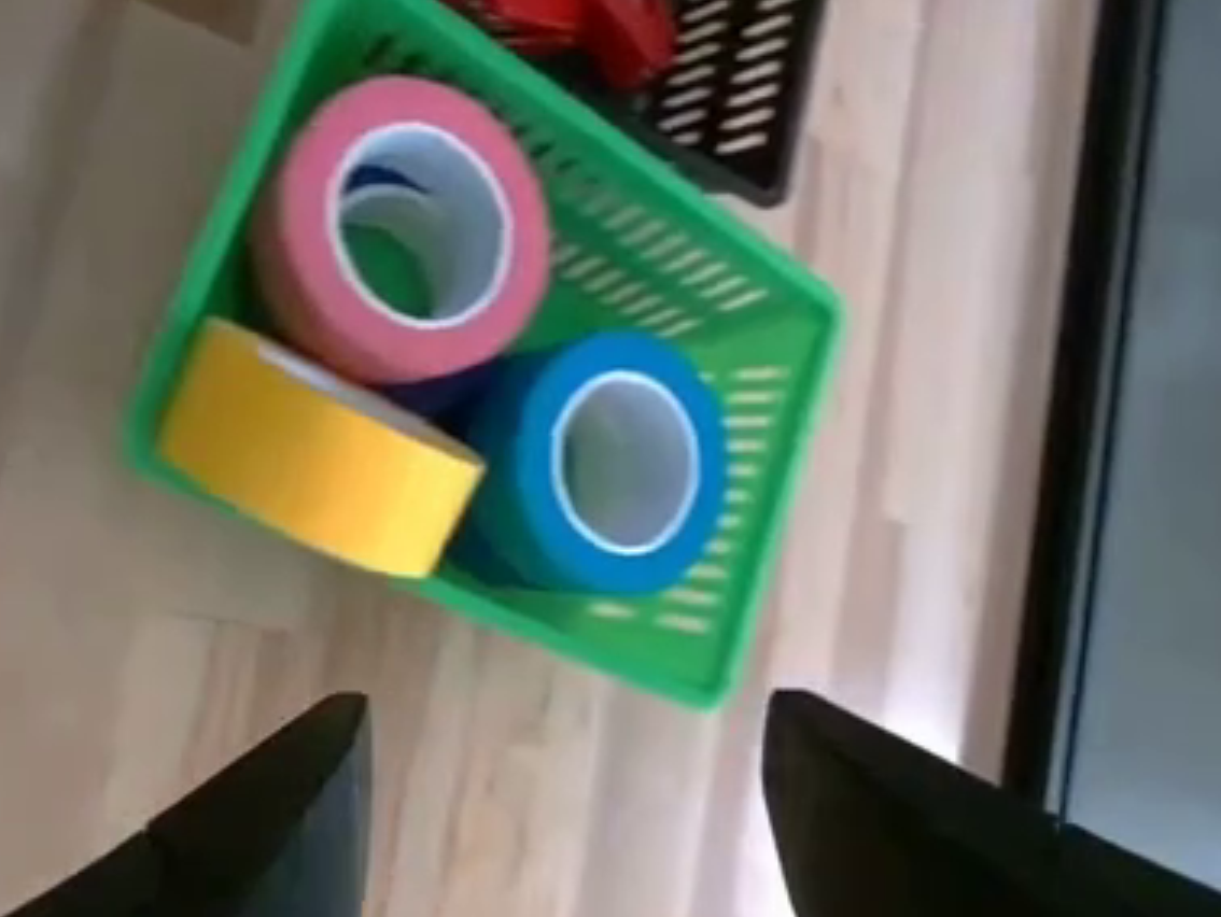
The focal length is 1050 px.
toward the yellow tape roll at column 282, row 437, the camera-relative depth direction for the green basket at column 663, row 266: closer
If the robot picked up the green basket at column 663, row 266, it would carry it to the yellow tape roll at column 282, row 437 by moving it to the left in the frame.
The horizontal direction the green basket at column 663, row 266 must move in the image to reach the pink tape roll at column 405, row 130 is left.
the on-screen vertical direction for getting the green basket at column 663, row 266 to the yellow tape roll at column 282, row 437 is down
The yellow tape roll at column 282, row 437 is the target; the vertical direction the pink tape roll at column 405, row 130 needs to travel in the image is down.
